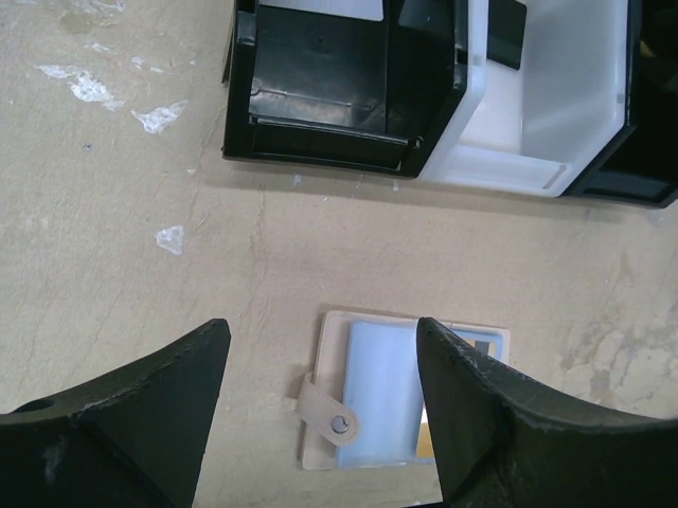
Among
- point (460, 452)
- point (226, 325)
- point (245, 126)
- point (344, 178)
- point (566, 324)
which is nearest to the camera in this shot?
point (460, 452)

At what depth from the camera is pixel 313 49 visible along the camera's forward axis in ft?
0.867

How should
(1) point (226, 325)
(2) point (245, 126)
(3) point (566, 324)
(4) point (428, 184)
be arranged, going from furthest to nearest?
1. (3) point (566, 324)
2. (4) point (428, 184)
3. (2) point (245, 126)
4. (1) point (226, 325)

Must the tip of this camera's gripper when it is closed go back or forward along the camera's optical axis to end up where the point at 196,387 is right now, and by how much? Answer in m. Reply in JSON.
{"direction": "back", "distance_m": 0.036}

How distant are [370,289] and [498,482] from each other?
0.213 metres

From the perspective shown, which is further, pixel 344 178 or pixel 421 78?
pixel 344 178

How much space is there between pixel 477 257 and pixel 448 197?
0.171 feet

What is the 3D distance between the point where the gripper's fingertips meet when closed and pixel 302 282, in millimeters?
121

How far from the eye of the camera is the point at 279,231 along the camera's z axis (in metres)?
0.262

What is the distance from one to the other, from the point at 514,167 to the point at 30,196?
11.35 inches

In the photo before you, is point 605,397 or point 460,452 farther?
point 605,397

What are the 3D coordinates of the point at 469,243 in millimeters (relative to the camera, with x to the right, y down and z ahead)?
(96, -11, 314)

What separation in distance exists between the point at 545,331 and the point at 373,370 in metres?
0.166

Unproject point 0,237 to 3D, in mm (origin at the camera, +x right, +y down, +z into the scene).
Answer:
(-178, -10, 210)

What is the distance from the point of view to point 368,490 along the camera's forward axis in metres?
0.287

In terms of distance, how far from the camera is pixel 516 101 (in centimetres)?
32.5

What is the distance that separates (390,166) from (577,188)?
15.3 centimetres

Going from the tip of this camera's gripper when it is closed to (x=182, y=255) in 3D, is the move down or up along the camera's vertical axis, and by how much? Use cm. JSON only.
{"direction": "up", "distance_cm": 2.6}

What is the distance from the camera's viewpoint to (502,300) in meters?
0.325

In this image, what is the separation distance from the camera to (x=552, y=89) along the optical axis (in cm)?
30.1

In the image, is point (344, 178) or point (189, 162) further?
point (344, 178)

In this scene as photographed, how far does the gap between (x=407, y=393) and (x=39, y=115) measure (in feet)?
0.895

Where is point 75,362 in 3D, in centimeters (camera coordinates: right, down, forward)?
(-14.7, 5.7, 22.3)

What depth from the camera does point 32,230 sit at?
21.5cm

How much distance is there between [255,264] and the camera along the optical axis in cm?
25.7

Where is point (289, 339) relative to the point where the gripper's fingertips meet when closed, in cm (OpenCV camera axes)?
(-2.7, 2.8, 11.7)

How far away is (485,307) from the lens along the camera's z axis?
31.9 cm
